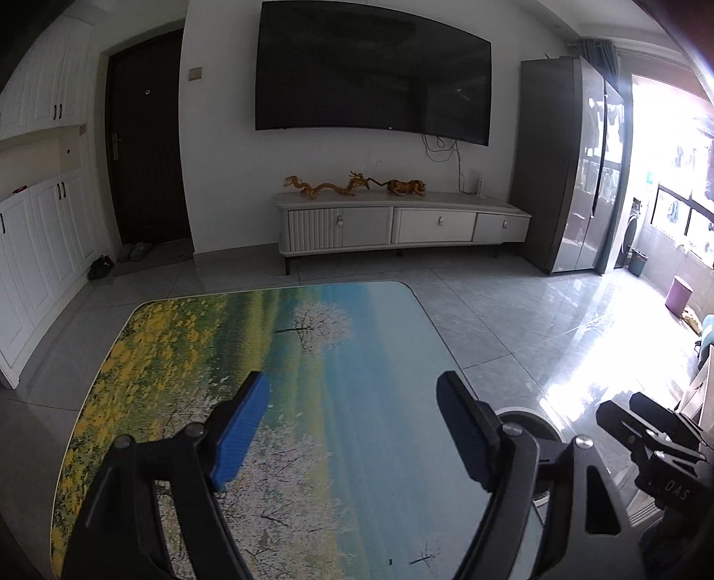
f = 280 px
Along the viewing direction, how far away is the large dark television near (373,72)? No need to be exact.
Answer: Estimated at 1.2 metres.
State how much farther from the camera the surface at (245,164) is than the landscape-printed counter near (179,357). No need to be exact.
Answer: Around 1.0 metres deeper.
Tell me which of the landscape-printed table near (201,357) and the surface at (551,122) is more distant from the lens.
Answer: The surface at (551,122), it's more distant.
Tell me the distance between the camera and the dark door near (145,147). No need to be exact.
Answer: It's 1.5 metres away.
